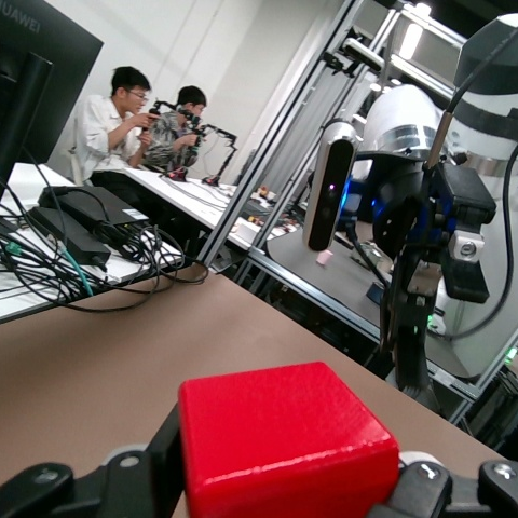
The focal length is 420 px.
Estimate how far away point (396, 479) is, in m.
0.107
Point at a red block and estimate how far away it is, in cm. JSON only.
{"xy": [282, 442], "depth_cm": 10.1}
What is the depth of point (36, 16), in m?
0.739
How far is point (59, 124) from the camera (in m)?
0.969
